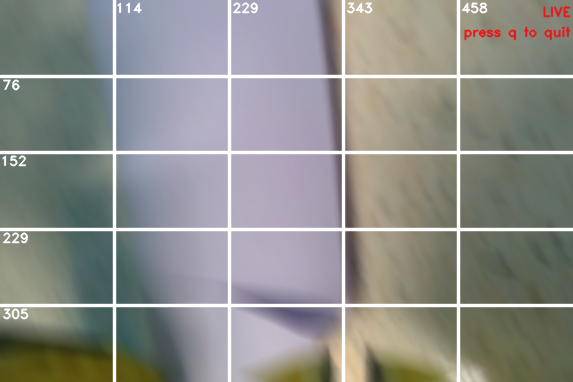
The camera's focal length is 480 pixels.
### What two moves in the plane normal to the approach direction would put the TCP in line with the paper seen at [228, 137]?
35 mm to the left, then 28 mm up

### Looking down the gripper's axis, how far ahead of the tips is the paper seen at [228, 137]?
63 mm

